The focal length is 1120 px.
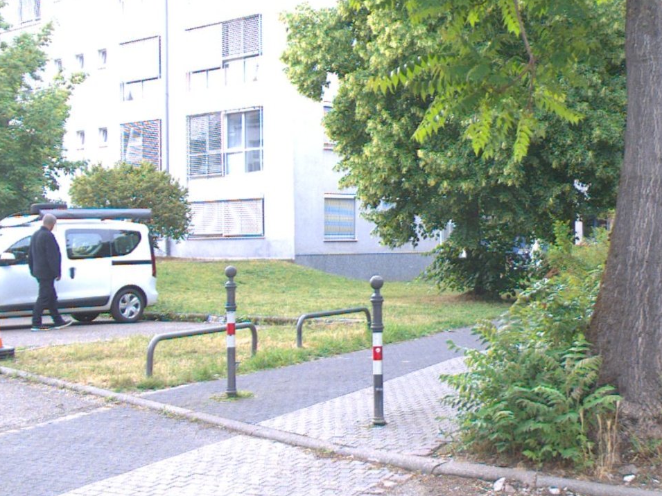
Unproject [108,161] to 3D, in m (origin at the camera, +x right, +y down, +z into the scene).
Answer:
(-8.97, -3.35, 46.80)

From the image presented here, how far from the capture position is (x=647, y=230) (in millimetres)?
6648

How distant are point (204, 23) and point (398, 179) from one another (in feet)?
70.4

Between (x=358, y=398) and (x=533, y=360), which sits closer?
(x=533, y=360)

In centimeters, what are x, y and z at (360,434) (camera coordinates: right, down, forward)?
(21, 125, 793)

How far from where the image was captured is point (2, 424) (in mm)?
9132

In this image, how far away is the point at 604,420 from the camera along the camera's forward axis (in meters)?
6.35

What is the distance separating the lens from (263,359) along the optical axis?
12.1 m

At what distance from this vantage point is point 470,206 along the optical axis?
22293mm

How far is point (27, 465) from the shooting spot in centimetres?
739

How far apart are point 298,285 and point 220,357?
19316mm

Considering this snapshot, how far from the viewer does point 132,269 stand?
66.9ft

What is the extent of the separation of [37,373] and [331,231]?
92.2ft

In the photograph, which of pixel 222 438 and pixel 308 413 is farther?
pixel 308 413

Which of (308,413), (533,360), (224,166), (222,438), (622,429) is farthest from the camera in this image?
(224,166)

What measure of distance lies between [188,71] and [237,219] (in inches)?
237

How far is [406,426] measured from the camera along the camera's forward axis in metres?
8.24

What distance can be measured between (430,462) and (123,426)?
9.56 ft

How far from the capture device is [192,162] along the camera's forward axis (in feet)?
140

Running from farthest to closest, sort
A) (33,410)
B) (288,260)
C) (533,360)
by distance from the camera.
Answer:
(288,260), (33,410), (533,360)

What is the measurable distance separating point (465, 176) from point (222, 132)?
20.6 metres

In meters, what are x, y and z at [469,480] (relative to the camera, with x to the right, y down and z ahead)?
(0.95, 1.53, 7.68)

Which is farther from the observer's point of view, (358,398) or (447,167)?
(447,167)
